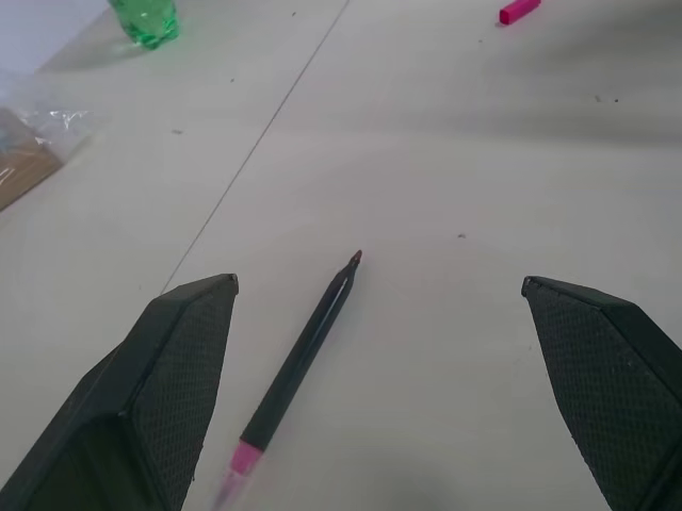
Operator: depth of the black marker located at <301, 357>
Robot: around 7.1 inches
Operator: Give the 3D distance separating point <158, 471> and the black marker located at <301, 357>.
Robot: around 4.7 inches
Operator: Compare the depth of point <158, 471> and point <60, 128>; which is closer to the camera?
Robot: point <158, 471>
Operator: Please tell me the depth of point <151, 358> as seen from the camera.
Robot: around 2.4 inches
